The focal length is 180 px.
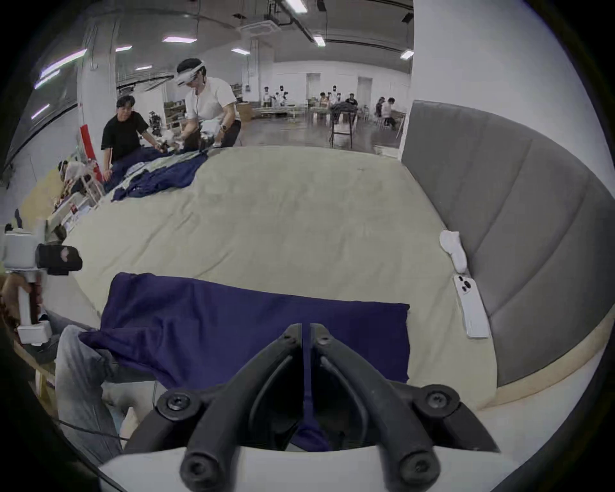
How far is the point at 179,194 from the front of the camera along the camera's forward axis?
1.898 ft

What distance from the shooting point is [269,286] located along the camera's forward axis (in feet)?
1.058

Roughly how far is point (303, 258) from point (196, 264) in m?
0.236

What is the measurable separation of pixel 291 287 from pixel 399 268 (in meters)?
0.230

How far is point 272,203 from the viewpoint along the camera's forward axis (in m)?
0.513

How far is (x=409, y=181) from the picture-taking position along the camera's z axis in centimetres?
68.9

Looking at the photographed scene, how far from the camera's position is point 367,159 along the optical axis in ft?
2.809

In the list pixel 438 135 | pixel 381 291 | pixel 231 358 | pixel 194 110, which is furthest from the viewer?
pixel 194 110

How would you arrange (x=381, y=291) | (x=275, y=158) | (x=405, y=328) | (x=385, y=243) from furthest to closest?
(x=275, y=158) → (x=385, y=243) → (x=381, y=291) → (x=405, y=328)

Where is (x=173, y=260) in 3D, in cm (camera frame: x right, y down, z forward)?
(-31.7, 3.4, 35.5)

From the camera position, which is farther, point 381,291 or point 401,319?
point 381,291

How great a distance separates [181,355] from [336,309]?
0.270m

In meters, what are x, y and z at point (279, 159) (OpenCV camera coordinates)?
(-0.132, -0.412, 0.797)

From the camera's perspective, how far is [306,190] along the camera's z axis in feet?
1.880

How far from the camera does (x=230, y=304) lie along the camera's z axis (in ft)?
0.931

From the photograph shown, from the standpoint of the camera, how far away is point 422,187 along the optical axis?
0.644m

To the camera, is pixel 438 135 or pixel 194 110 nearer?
pixel 438 135

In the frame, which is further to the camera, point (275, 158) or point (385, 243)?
point (275, 158)

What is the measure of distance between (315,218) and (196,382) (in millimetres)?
432

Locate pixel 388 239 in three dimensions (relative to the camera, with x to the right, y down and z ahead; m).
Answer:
(0.196, -0.017, 0.417)

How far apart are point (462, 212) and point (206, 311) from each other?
65.2 centimetres

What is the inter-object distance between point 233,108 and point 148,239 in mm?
1311

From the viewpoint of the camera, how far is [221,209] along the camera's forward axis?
0.494 m
